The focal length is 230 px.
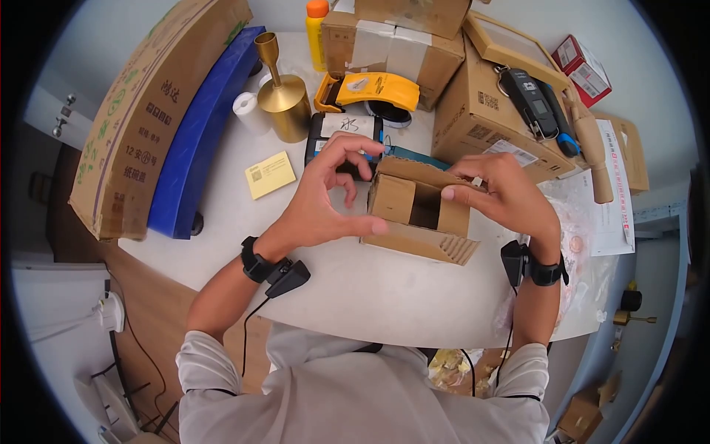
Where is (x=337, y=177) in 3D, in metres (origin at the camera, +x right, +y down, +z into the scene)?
(-0.025, -0.054, 0.282)

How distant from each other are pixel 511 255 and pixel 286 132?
0.374 m

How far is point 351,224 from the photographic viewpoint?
0.685 ft

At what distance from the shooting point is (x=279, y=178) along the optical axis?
0.337 metres

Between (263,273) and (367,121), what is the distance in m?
0.254

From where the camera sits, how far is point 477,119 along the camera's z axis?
0.216m

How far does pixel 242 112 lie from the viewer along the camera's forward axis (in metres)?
0.282

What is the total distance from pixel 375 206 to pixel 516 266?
0.204 m

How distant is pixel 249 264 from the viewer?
0.254m

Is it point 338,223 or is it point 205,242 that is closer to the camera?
point 338,223

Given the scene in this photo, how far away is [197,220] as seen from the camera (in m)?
0.322

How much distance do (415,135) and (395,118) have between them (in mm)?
47

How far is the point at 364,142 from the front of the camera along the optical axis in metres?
0.218

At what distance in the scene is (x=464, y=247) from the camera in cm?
23.2

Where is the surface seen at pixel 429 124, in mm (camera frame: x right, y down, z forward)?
(130, -174, 372)

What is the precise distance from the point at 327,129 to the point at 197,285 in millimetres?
363

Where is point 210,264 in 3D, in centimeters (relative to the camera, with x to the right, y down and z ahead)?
(-26.2, 7.8, 33.9)

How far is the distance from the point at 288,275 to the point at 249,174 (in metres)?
0.177

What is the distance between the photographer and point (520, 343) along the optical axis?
0.265 meters
